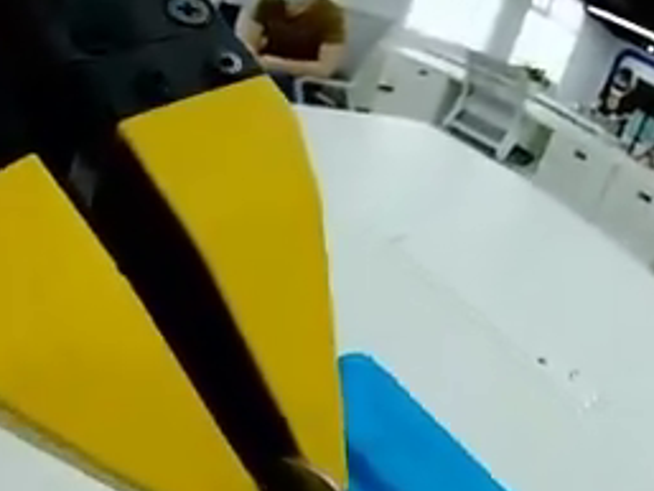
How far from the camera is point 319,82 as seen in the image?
2168mm

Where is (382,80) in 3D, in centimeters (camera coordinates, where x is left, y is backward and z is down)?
(-36.4, -338.0, -108.7)

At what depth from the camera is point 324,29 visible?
6.932ft

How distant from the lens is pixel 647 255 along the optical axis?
2.200 m

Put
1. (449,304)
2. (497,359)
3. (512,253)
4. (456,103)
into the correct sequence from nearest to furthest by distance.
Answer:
1. (497,359)
2. (449,304)
3. (512,253)
4. (456,103)

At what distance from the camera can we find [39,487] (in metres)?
0.208

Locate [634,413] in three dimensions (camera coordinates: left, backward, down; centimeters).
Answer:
(-28.9, -42.4, 13.9)

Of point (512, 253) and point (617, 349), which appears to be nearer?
point (617, 349)

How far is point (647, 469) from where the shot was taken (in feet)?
1.174

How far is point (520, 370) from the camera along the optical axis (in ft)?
1.377

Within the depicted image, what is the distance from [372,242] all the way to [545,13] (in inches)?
233.78

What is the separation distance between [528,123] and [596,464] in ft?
8.778

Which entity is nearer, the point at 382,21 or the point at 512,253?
the point at 512,253

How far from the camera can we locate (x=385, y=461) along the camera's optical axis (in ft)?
0.877

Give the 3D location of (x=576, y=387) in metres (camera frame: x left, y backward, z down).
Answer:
(-0.222, -0.427, 0.115)

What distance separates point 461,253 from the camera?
0.589 meters

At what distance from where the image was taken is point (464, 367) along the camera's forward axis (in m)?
0.399

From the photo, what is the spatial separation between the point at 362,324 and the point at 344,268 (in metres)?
0.080

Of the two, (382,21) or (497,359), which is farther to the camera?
(382,21)

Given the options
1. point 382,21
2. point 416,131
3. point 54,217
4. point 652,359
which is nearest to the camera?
point 54,217

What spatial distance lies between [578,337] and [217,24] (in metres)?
0.536

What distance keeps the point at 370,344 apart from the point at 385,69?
3234 millimetres

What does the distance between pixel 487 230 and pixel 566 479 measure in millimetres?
409
